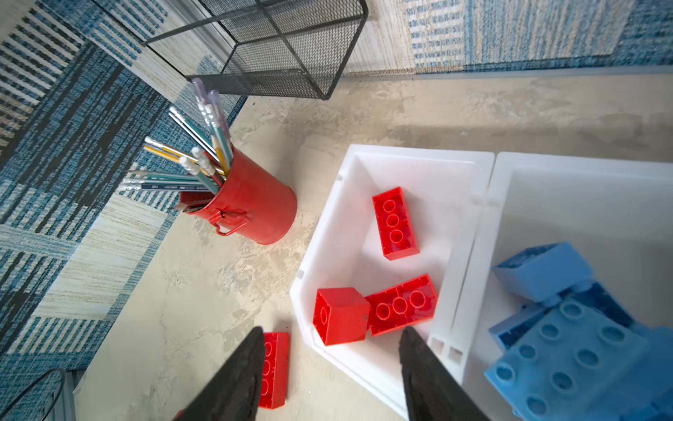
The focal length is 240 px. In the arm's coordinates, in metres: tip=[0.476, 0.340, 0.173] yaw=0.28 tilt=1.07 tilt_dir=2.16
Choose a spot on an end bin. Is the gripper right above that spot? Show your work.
End bin: pixel (320, 225)
Where the gripper would land: (413, 347)
Gap right in the picture ≈ -0.049 m
Gap up in the picture ≈ 0.090 m
Picture right, in the arm's axes = (cos(yaw), sin(yaw)) = (cos(0.28), sin(0.28)) = (0.961, 0.276)
Picture up, in the arm's axes = (-sin(yaw), cos(yaw)) = (-0.276, 0.961)
Move = gap right × picture right + gap up × picture up = -0.049 × (0.961, 0.276) + 0.090 × (-0.276, 0.961) = (-0.072, 0.073) m
Goal = tip + move = (0.476, 0.340) + (-0.072, 0.073) = (0.404, 0.413) m
Distance to move = √((-0.072)² + 0.073²) = 0.103 m
Lined up (within 0.02 m)? 0.103 ≥ 0.02, so no
